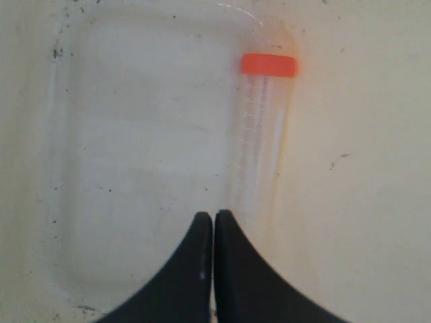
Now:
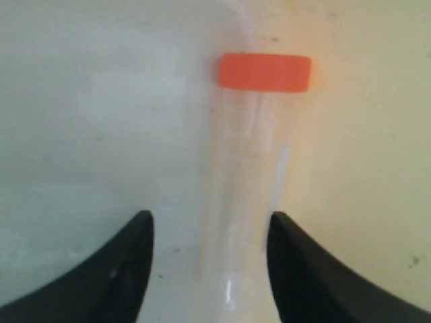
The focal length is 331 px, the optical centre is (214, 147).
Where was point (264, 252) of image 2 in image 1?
[268, 178]
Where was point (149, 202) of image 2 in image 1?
[199, 137]
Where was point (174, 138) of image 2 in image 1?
[215, 101]
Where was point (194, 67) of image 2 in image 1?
[228, 62]
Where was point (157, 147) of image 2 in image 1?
[205, 106]
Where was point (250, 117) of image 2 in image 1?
[260, 91]
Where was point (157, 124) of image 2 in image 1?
[206, 93]
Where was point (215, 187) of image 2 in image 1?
[238, 133]
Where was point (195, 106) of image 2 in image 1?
[228, 84]
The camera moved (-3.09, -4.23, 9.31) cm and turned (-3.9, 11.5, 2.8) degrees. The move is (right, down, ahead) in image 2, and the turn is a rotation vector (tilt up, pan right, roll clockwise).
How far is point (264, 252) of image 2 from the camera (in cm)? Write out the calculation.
In image 1: (268, 178)
Lens distortion: small
Without the rotation = (268, 178) rotated by (3.9, -11.5, -2.8) degrees = (202, 154)
Disparity in y = 154 - 252 = -98 px
Pixels from centre = 154 - 147 = 7 px
Depth = (focal length * move down - pixels from centre * move ahead) / disparity = (331 * (-4.23) - 7 * 9.31) / (-98) = (-1400.13 - 65.17) / (-98) = -1465.3 / (-98) = 15.0 cm
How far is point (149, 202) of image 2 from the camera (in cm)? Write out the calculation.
In image 1: (199, 137)
Lens distortion: small
Without the rotation = (199, 137) rotated by (3.9, -11.5, -2.8) degrees = (130, 116)
Disparity in y = 116 - 202 = -86 px
Pixels from centre = 116 - 147 = -31 px
Depth = (focal length * move down - pixels from centre * move ahead) / disparity = (331 * (-4.23) - (-31) * 9.31) / (-86) = (-1400.13 - (-288.61)) / (-86) = -1111.52 / (-86) = 12.9 cm
